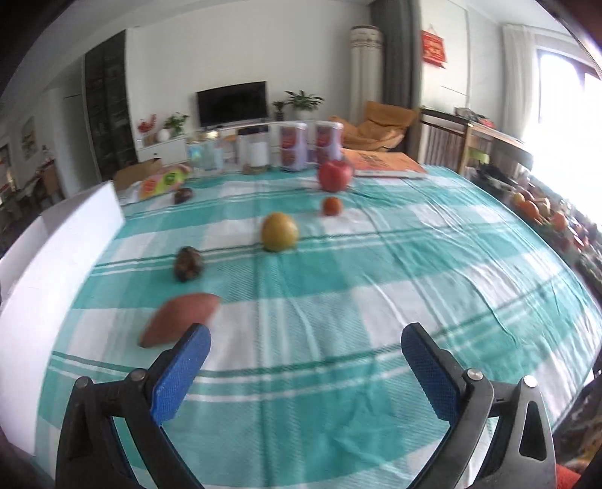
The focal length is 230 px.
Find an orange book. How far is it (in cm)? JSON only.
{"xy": [383, 163], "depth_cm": 52.4}
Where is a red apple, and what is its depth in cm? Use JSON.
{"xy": [335, 175], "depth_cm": 40.5}
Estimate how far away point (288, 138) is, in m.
0.486
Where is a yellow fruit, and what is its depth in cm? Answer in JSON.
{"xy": [279, 231], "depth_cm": 27.0}
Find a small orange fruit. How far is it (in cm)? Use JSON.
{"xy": [331, 205], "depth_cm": 35.3}
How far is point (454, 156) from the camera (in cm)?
170.7
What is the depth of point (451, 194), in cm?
45.4
